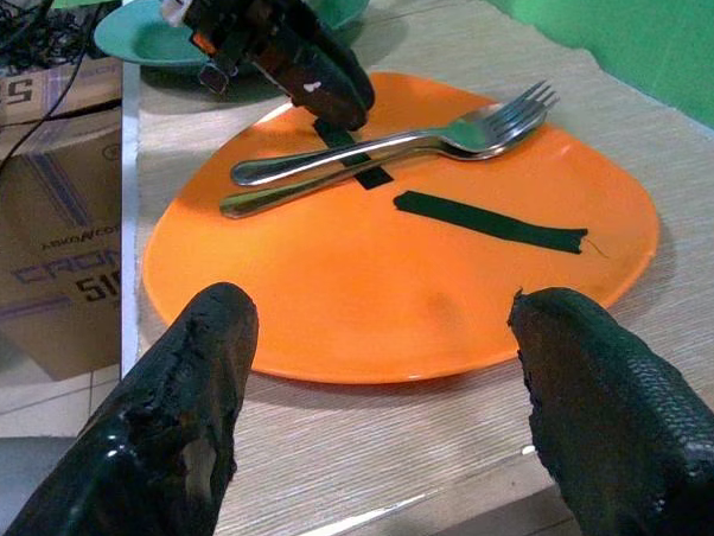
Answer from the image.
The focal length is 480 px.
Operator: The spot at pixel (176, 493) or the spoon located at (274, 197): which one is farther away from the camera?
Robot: Probably the spoon located at (274, 197).
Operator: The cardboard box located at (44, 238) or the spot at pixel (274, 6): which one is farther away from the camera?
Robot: Probably the cardboard box located at (44, 238).
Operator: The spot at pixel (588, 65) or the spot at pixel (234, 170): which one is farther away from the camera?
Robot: Probably the spot at pixel (588, 65).
